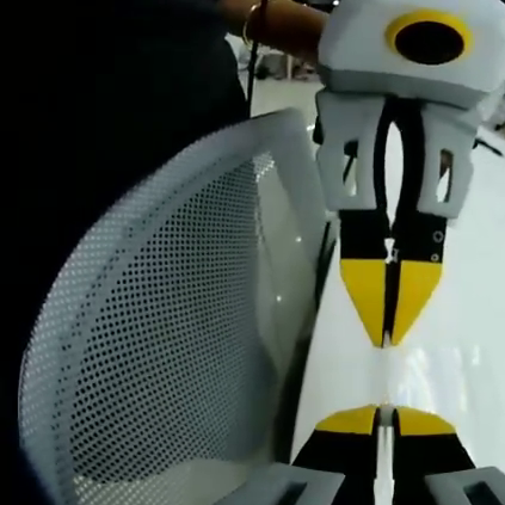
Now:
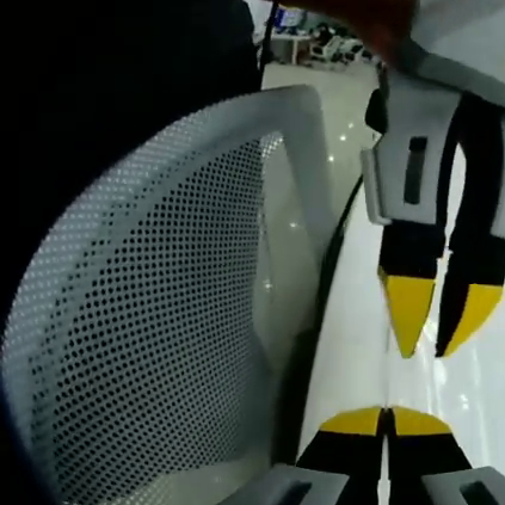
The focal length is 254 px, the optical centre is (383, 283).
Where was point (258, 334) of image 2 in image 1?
[259, 340]
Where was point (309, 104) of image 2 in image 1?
[294, 125]
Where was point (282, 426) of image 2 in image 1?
[284, 425]
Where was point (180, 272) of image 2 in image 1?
[184, 283]
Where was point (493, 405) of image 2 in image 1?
[490, 400]
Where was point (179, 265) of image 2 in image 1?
[182, 277]
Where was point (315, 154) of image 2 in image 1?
[303, 170]
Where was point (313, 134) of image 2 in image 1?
[301, 152]
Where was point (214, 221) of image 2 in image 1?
[213, 238]
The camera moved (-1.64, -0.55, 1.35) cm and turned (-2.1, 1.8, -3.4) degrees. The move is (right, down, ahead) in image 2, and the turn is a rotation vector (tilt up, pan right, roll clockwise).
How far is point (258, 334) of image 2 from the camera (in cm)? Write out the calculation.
Match in image 1: (259, 340)
Lens distortion: too large to triangulate
Estimated depth ≈ 18.9 cm
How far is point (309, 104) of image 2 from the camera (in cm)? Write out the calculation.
Match in image 1: (294, 125)
Lens distortion: too large to triangulate
Estimated depth ≈ 18.1 cm
